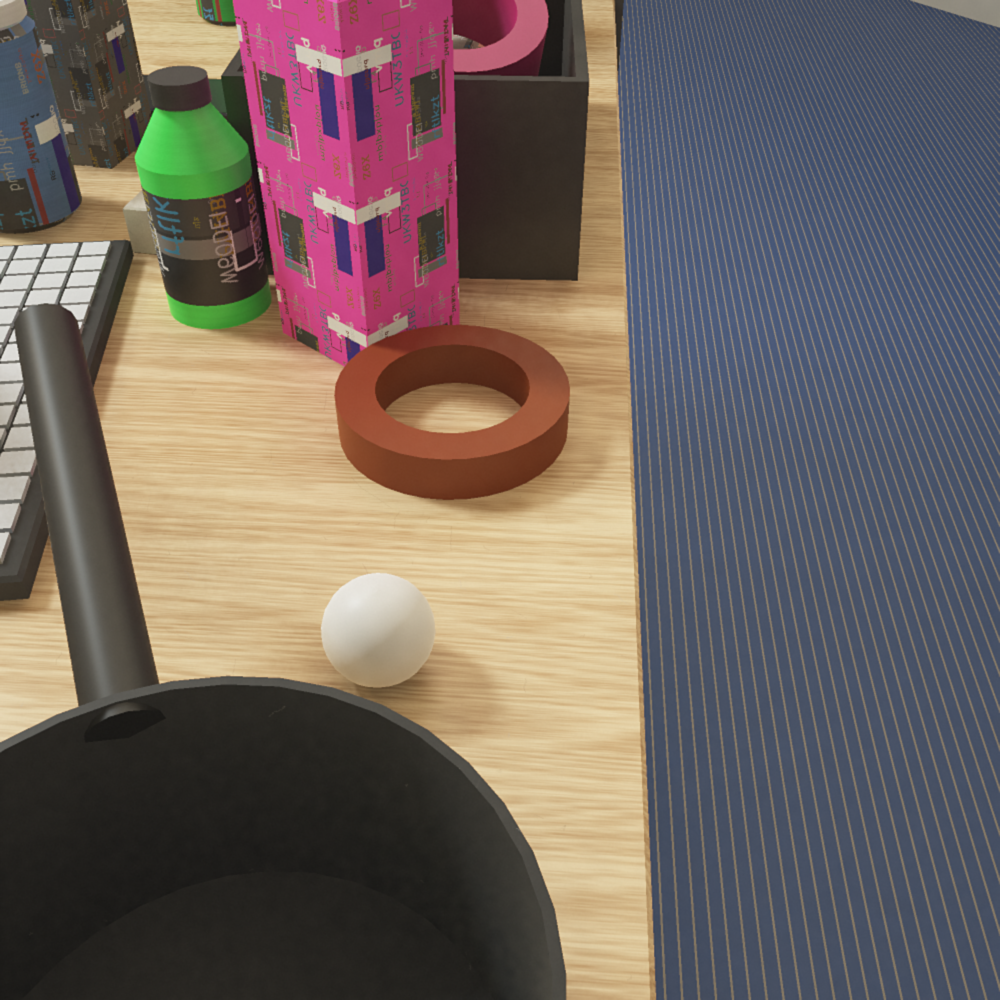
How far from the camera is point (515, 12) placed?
624mm

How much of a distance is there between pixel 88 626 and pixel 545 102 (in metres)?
0.402

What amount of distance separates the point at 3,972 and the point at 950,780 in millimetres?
1263

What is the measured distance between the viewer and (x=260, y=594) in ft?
1.445

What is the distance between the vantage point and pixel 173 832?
1.043 ft

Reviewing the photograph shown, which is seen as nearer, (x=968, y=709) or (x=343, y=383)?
(x=343, y=383)

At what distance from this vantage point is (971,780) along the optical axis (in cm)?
132.1

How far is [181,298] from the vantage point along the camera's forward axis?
59.0 cm

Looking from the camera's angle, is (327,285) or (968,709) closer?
(327,285)

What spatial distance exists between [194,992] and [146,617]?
164 millimetres

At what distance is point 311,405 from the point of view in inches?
21.40

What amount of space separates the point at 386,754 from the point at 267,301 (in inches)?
15.45

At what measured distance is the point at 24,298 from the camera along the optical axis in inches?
23.42

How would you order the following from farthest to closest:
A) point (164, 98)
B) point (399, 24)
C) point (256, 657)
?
point (164, 98), point (399, 24), point (256, 657)

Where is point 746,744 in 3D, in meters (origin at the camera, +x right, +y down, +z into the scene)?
(0.320, 0.317, 1.361)

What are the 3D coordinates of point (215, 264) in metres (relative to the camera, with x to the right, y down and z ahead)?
(-0.156, -0.129, 0.574)

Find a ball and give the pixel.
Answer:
(378, 630)

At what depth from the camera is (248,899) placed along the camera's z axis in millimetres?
333
